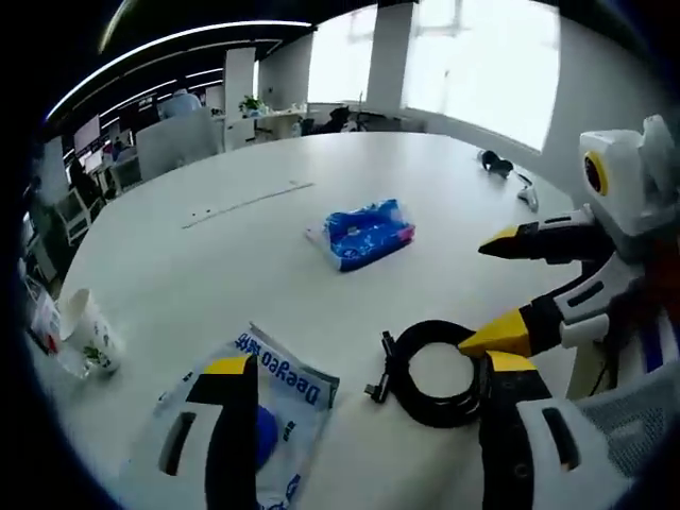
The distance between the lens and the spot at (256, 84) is 384.5 cm.
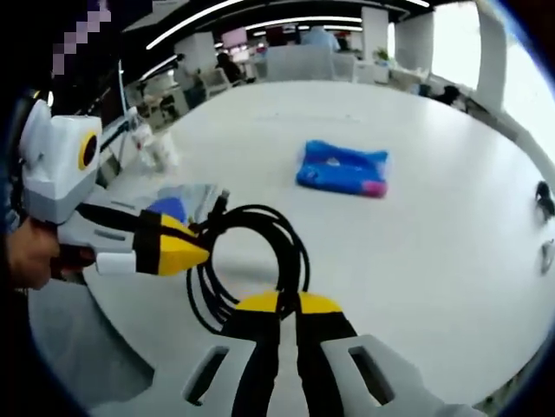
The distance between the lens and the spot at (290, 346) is 13.6 cm.
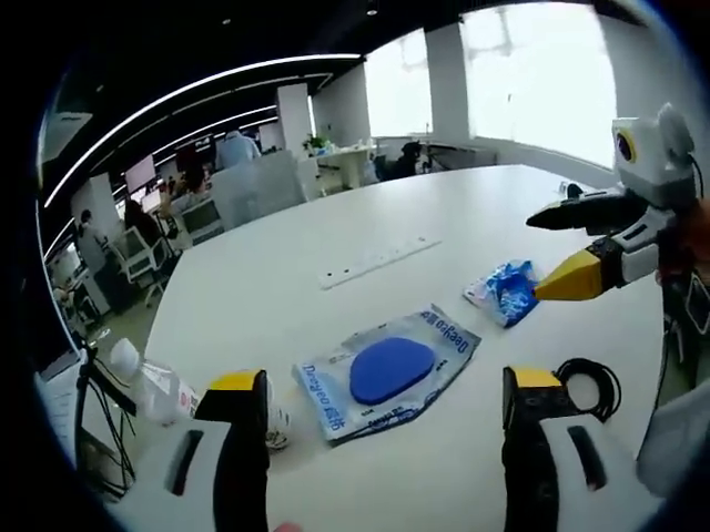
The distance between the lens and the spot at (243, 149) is 184.0 cm.
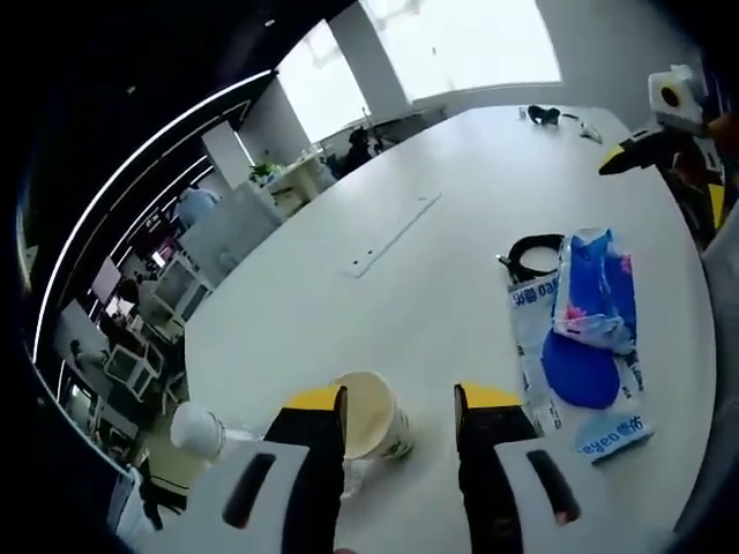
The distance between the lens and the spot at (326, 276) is 46.4 cm.
